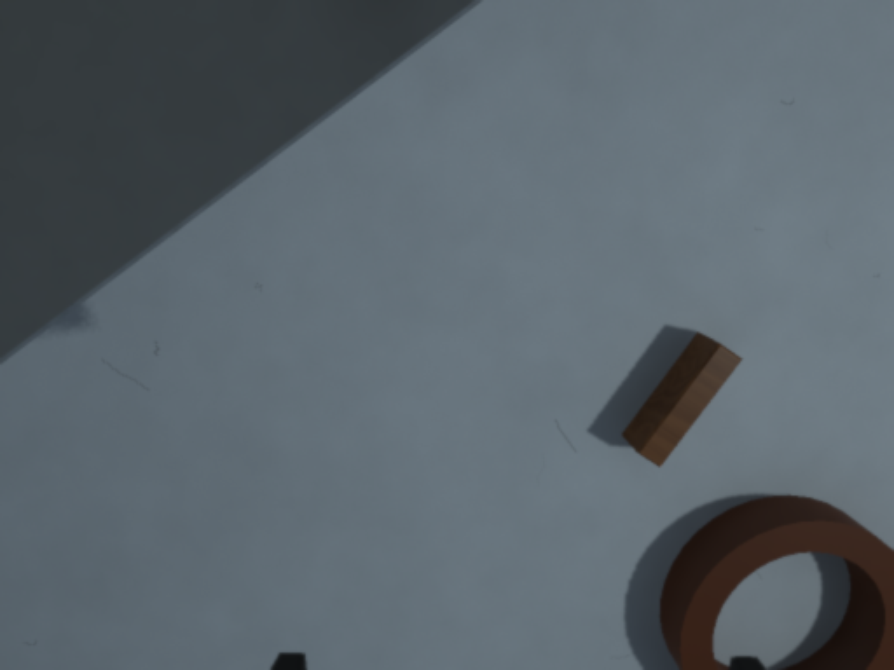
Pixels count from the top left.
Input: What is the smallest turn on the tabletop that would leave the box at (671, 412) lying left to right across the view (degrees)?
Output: 56
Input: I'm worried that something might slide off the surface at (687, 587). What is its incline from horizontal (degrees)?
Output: 89
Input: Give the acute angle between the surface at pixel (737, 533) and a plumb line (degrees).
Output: 0
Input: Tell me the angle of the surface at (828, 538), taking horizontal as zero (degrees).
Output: 0
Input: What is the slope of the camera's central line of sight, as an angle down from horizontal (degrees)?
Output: 76
